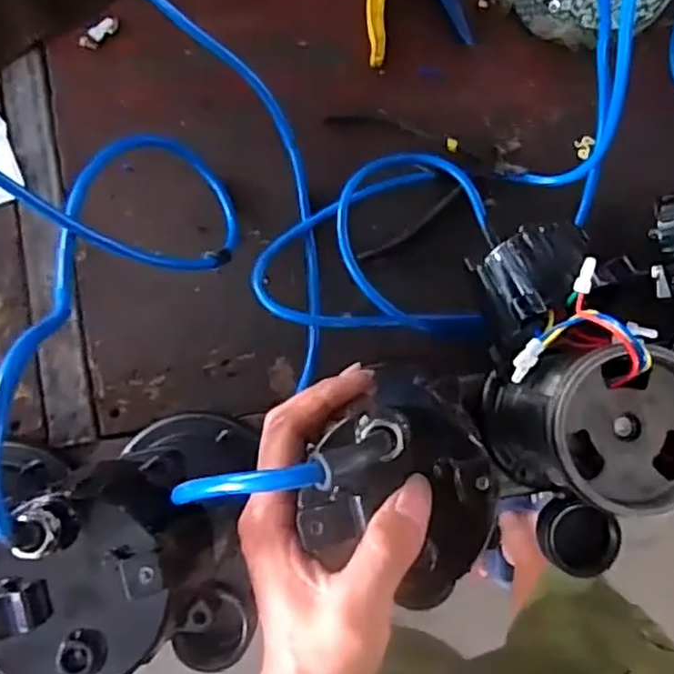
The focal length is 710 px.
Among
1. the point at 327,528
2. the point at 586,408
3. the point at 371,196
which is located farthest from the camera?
the point at 371,196

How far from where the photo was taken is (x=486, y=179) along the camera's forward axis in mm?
546

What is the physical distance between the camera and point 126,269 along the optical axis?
55.5cm

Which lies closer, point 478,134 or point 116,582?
point 116,582

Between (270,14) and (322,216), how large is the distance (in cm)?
18.3

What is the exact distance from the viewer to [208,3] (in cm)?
57.3

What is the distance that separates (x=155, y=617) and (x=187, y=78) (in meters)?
0.410

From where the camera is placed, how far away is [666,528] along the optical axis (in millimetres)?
1344

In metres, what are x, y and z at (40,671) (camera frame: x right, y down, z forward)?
(-0.121, 0.137, 0.312)

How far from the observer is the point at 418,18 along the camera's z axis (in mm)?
554

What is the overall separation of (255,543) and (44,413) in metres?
0.300

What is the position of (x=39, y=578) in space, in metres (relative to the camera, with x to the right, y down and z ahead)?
(-0.127, 0.104, 0.326)

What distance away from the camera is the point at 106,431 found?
55.4 cm

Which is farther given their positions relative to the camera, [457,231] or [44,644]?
[457,231]

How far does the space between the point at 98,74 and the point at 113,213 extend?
0.113 m

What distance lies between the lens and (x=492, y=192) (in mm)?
546

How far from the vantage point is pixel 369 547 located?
0.288 meters

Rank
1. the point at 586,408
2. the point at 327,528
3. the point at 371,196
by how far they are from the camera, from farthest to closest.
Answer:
the point at 371,196
the point at 586,408
the point at 327,528

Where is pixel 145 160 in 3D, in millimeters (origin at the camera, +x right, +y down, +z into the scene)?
(-151, -141, 574)

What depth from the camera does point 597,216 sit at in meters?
0.526

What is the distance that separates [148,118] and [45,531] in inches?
14.44

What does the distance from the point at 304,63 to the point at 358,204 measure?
126mm

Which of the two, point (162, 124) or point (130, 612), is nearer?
point (130, 612)
